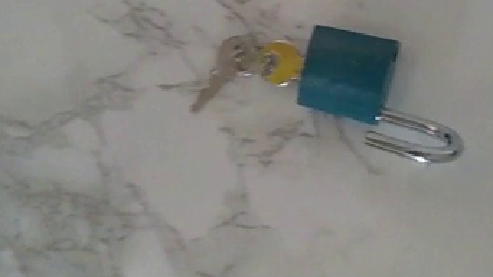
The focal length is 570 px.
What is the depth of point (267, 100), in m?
0.182
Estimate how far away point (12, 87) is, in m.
0.230
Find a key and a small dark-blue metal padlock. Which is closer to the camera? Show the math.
Key: at (235, 58), depth ≈ 18.8 cm
Small dark-blue metal padlock: at (345, 72), depth ≈ 16.0 cm
Depths: 16.0 < 18.8
Answer: small dark-blue metal padlock
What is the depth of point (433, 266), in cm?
15.8
